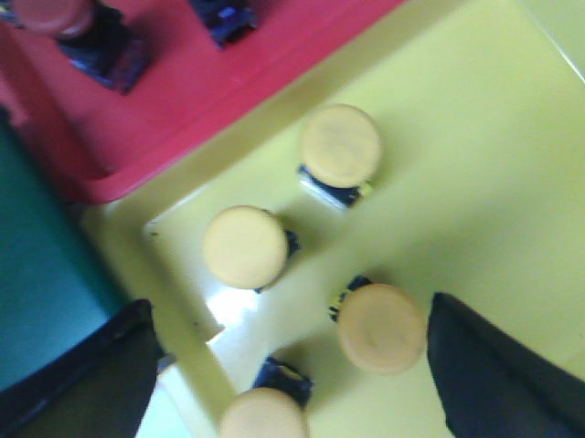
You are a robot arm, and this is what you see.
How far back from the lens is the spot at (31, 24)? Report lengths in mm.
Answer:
220 mm
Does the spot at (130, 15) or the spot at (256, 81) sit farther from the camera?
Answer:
the spot at (130, 15)
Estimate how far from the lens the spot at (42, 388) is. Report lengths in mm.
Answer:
74 mm
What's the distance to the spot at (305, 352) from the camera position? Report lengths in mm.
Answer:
266 mm
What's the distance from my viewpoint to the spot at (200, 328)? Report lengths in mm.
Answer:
271 mm
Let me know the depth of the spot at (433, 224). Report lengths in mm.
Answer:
272 mm
